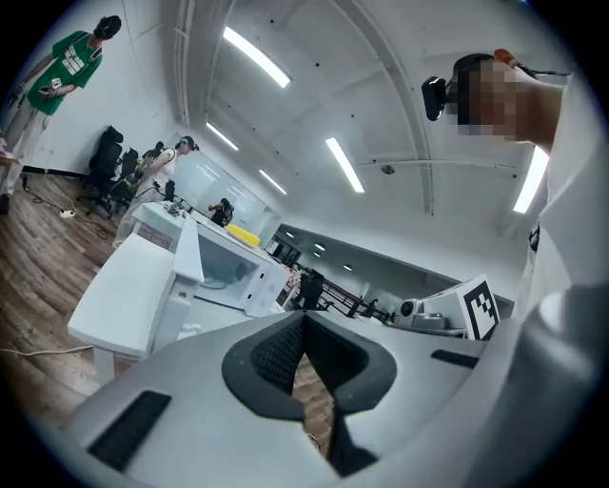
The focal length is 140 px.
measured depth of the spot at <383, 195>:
3389 mm
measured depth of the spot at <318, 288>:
2212 mm
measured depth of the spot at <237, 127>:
3791 mm
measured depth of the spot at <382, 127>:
1911 mm
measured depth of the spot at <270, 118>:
3076 mm
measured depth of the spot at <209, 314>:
408 mm
